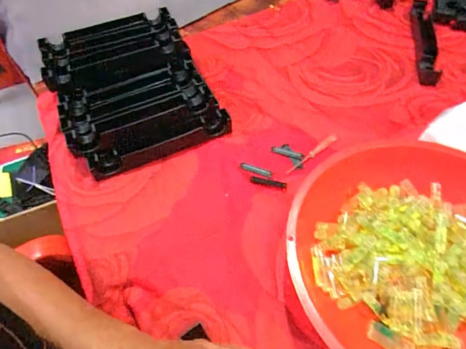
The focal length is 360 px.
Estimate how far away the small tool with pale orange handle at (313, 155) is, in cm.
47.2
